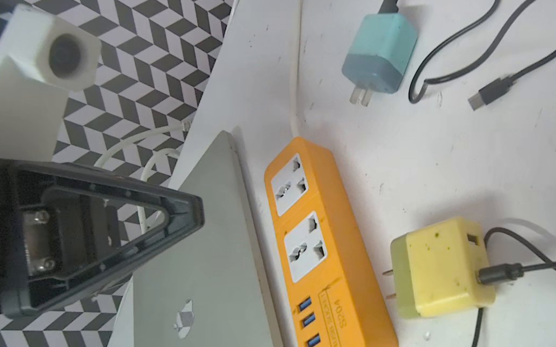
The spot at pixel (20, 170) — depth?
19.2cm
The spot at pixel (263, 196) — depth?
32.7cm
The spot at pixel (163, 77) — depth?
54.3cm
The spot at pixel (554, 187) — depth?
15.3cm
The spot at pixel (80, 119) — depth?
51.1cm
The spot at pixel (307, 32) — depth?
35.3cm
